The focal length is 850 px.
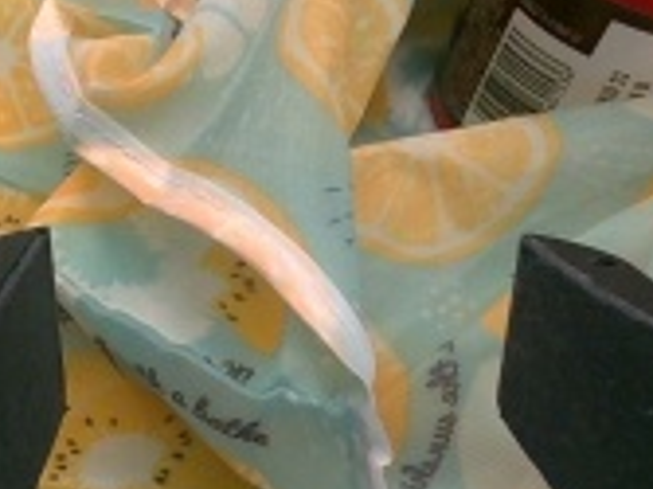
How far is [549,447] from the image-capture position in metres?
0.10

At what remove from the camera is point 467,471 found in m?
0.15

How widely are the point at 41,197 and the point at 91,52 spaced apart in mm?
40

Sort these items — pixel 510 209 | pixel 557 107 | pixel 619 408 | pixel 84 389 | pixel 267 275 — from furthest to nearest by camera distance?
1. pixel 557 107
2. pixel 510 209
3. pixel 84 389
4. pixel 267 275
5. pixel 619 408

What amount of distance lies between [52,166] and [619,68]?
0.12 m

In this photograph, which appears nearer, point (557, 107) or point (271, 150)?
point (271, 150)

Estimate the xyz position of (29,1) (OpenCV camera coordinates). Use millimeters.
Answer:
(-70, -57, 199)

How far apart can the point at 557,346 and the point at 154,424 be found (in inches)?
3.01

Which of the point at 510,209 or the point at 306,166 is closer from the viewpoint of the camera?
the point at 306,166

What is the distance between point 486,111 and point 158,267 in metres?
0.10

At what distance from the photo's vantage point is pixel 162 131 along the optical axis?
0.452 ft

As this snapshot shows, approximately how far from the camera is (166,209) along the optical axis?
0.13 metres

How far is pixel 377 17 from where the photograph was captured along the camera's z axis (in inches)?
6.78

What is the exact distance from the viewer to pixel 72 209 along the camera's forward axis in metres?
0.14

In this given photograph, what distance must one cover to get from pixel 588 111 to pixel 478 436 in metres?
0.07

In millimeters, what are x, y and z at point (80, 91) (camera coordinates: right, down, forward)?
(-40, -24, 135)

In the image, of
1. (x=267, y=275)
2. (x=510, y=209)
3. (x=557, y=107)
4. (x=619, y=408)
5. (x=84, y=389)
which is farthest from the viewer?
(x=557, y=107)

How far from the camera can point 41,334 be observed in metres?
0.09

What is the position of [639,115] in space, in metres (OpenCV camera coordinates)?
(0.060, -0.025, 0.177)

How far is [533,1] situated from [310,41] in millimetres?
62

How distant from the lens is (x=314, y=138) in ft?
0.45

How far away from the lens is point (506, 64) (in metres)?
0.20

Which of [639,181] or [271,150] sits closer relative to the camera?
[271,150]
